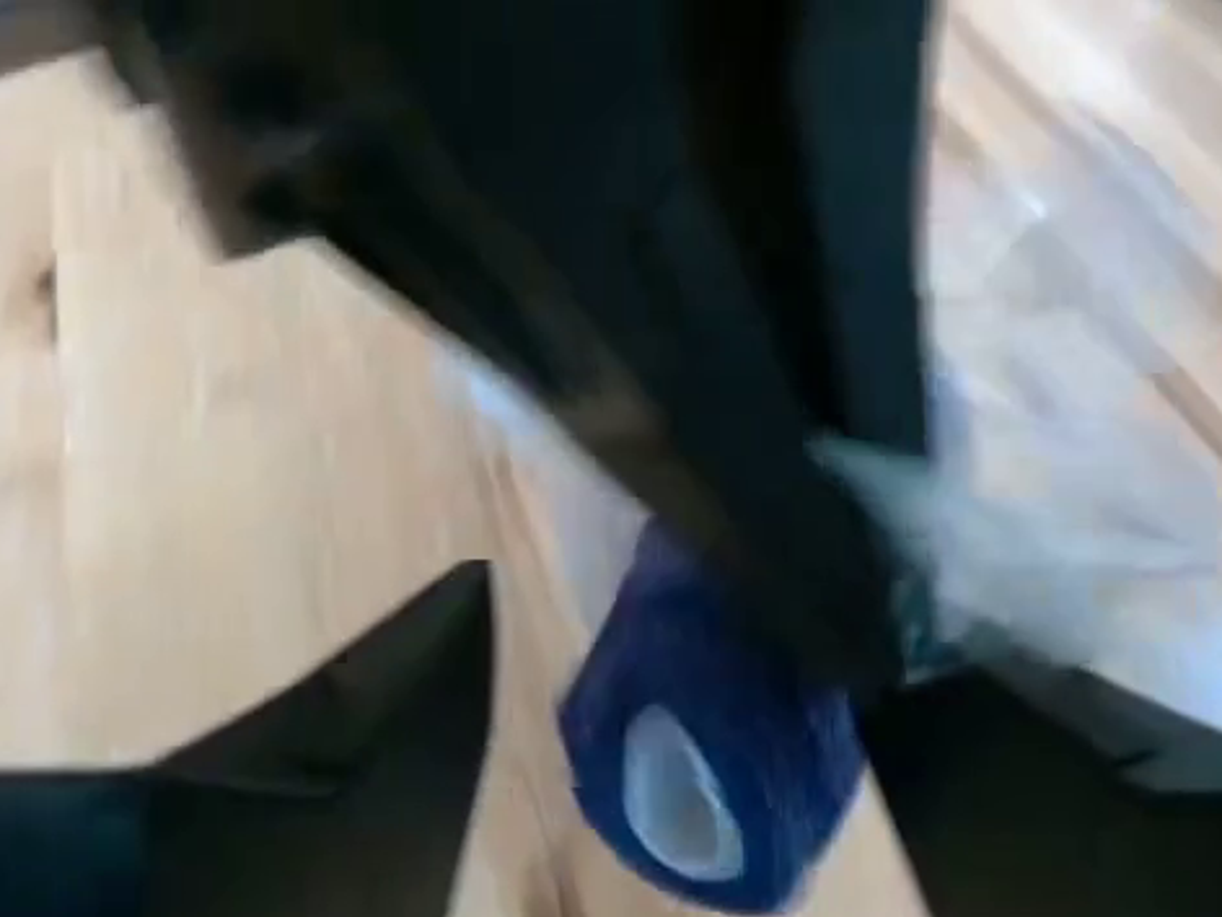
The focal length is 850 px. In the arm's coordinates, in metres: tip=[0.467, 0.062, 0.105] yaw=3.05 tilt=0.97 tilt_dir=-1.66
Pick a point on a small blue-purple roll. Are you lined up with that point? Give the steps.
Small blue-purple roll: at (705, 739)
Spot straight below the gripper: (677, 605)
Error right in the image ≈ 0.002 m
Error up in the image ≈ -0.020 m
Image right, in the arm's axes = (cos(yaw), sin(yaw)) = (cos(3.05), sin(3.05)) = (-0.996, 0.091)
Image up, in the arm's axes = (-sin(yaw), cos(yaw)) = (-0.091, -0.996)
Move = error right × image right + error up × image up = 0.002 × (-0.996, 0.091) + (-0.020) × (-0.091, -0.996) = (0.000, 0.020) m
New position = tip + move = (0.467, 0.062) + (0.000, 0.020) = (0.467, 0.082) m
Length of the move = √(0.000² + 0.020²) = 0.02000 m
Lined up (within 0.02 m)? 0.02000 ≥ 0.02, so no
